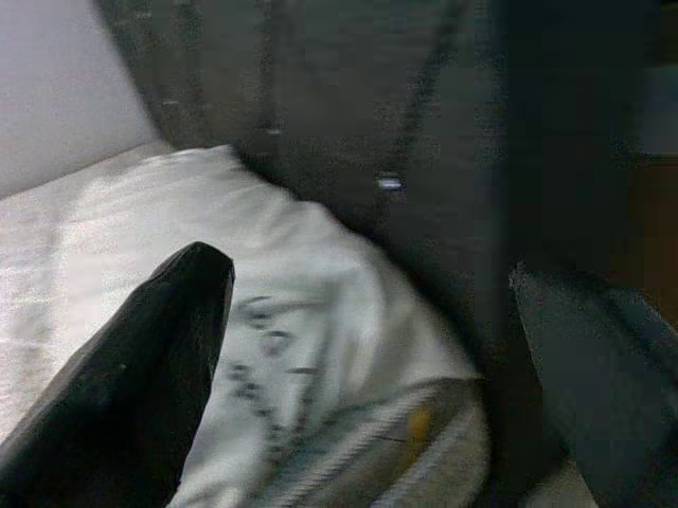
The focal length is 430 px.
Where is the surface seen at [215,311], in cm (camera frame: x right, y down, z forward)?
(-2.6, 1.2, 8.7)

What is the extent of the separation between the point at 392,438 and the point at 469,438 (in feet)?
0.226

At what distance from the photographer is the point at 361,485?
0.317 meters

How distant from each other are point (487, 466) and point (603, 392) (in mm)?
352

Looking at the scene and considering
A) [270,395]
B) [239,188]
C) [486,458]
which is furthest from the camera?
[239,188]

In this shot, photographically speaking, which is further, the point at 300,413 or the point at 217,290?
the point at 300,413

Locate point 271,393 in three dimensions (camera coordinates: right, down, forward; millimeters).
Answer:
(-51, 103, 316)

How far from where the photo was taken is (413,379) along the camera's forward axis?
1.111ft

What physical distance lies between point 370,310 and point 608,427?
10.51 inches

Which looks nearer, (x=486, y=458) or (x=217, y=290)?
(x=217, y=290)

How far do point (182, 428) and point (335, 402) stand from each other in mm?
265

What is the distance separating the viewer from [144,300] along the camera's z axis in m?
0.070

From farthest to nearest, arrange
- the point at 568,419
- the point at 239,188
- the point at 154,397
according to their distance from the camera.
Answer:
the point at 239,188 → the point at 568,419 → the point at 154,397

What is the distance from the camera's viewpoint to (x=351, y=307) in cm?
33.6

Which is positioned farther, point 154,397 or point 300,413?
point 300,413

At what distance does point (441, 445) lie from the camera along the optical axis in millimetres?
343

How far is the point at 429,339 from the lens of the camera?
0.341 metres

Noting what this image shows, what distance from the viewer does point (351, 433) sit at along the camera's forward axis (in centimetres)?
32.3

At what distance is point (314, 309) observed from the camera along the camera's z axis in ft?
1.092

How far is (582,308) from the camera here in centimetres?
7.5

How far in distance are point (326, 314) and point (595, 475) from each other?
263 mm

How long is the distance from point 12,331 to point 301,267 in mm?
544

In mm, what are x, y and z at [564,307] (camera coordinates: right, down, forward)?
(42, 10, 81)
